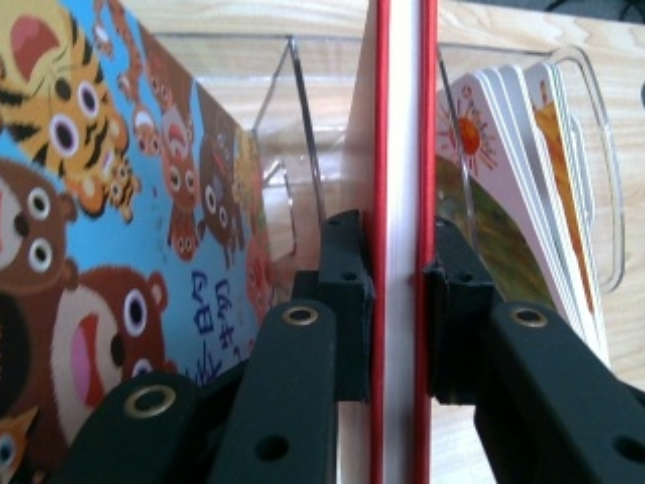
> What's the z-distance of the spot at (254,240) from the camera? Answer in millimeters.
About 264 millimeters.
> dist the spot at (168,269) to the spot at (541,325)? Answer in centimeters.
~10.9 centimeters
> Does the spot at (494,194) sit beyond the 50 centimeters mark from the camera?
nope
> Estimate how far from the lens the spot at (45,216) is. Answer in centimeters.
It's roughly 8.7 centimeters from the lens.
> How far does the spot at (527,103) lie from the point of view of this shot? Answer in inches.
8.9 inches from the camera.
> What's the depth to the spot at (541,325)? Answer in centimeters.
About 7.1 centimeters from the camera.
